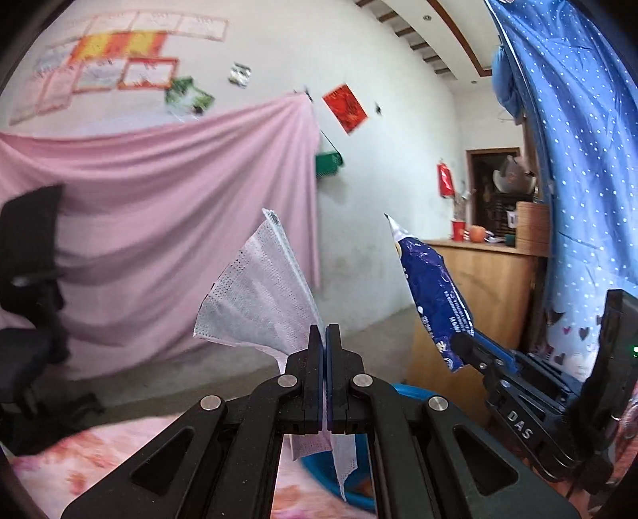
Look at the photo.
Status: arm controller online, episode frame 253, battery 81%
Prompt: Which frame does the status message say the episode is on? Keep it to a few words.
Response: Frame 253

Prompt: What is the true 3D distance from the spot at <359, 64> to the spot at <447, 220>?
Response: 193 cm

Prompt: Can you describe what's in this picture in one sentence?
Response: A black gripper holds a thin white sheet in a room with a pink cloth hung along one wall, a blue curtain, a wooden counter and a second gripper holding a dark blue packet.

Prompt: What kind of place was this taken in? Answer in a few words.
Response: A room in a home

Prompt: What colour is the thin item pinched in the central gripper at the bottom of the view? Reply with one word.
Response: White

